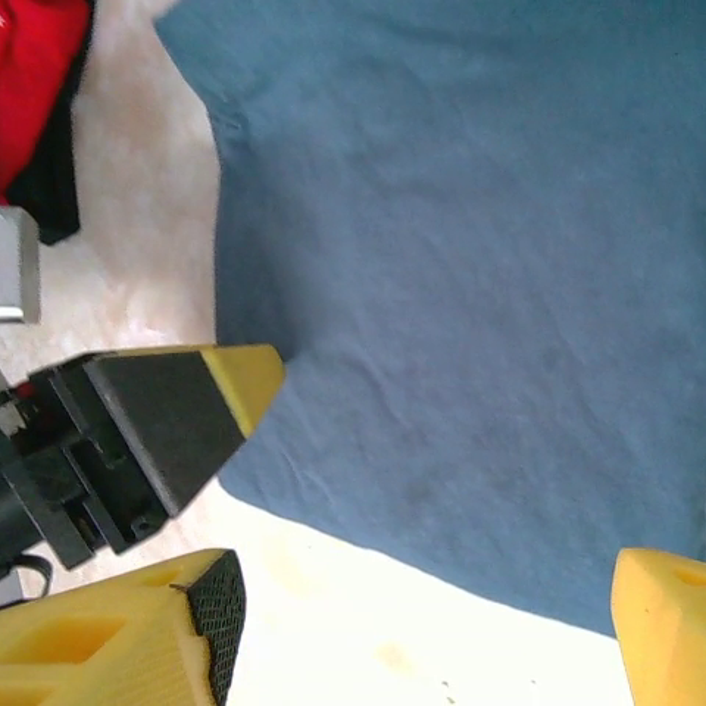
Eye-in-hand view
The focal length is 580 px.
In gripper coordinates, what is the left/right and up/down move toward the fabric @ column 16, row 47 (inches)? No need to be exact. You'd move 9in left and 4in up.
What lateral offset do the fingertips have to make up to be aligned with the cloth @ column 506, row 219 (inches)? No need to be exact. Just about 1in right.
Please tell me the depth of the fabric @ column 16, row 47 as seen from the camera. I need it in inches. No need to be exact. That's 13in.
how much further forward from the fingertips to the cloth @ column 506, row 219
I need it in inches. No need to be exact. Around 5in to go.
